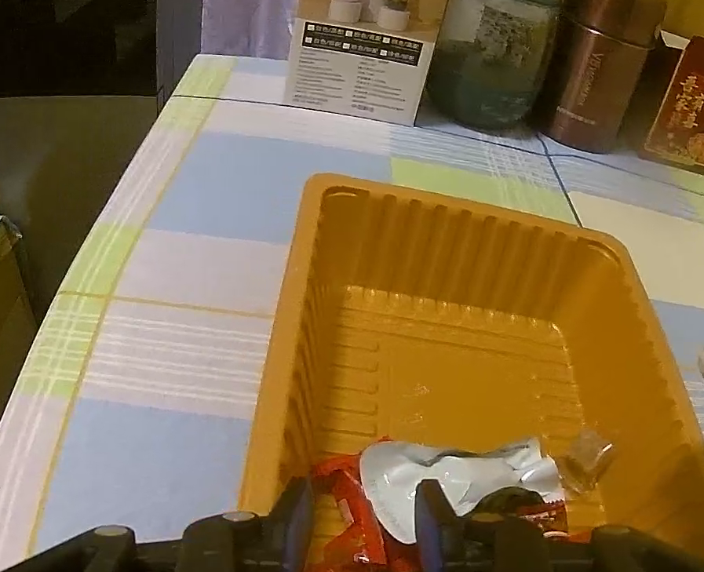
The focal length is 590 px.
<question>Pixel [254, 3] vs pixel [190, 335]: is the first one nearer the camera? Write 1 for yes and 0 for no.</question>
<answer>0</answer>
<question>How much is the distance from pixel [86, 248] to pixel [450, 466]? Roughly is fine. Reply in plain English.</question>
<answer>The real-world distance between pixel [86, 248] and pixel [450, 466] is approximately 28 centimeters.</answer>
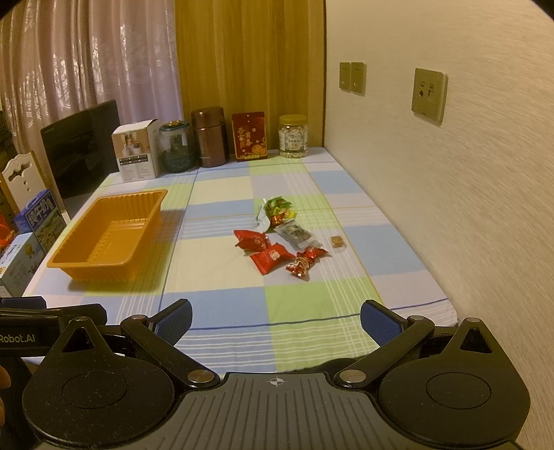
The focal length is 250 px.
<question>Pixel [121, 289] vs pixel [126, 177]: is the first one nearer the camera? Write 1 for yes and 0 for no.</question>
<answer>1</answer>
<question>How much is the distance from pixel [121, 289] to pixel [85, 154]? Roughly is fine. Reply in plain English.</question>
<answer>The real-world distance between pixel [121, 289] and pixel [85, 154] is approximately 83 centimeters.</answer>
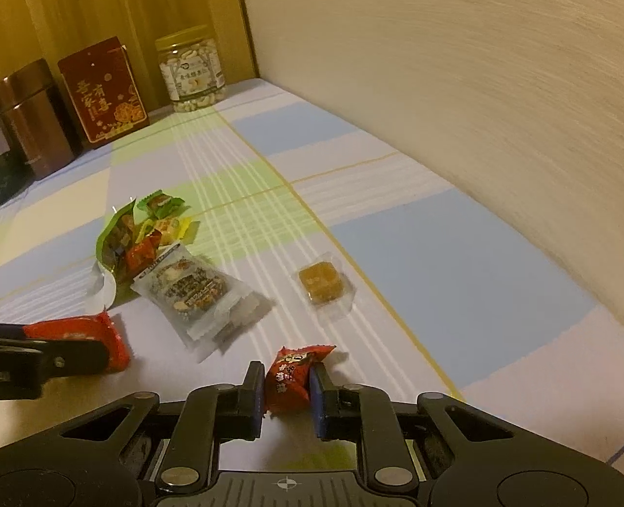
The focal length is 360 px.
<question>Pixel [41, 41] vs pixel [294, 156]: is the first one nearer the camera? Write 1 for yes and 0 for no.</question>
<answer>0</answer>
<question>How much is the distance from pixel [41, 41] to pixel [500, 91]? Roughly is fine. Reply in plain English.</question>
<answer>The real-world distance between pixel [41, 41] and pixel [500, 91] is approximately 69 centimeters.</answer>
